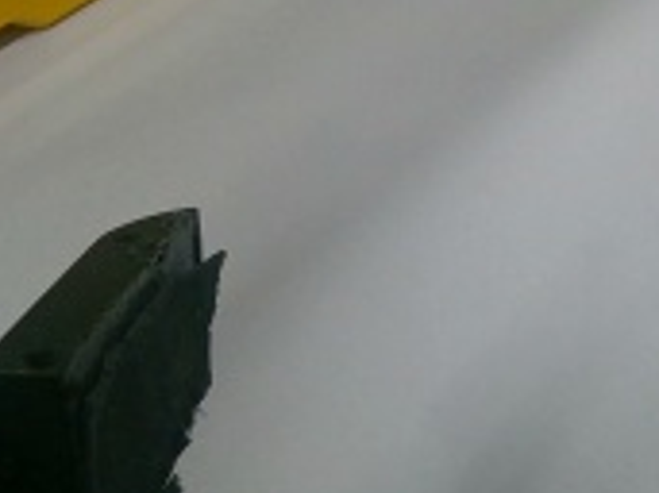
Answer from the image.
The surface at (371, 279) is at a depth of 20.2 cm.
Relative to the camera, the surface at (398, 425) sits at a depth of 18.1 cm.
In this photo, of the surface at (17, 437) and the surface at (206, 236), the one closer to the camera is the surface at (17, 437).
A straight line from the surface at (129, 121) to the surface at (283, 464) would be 10.7 cm long.
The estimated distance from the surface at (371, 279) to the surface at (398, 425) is 3.7 cm.
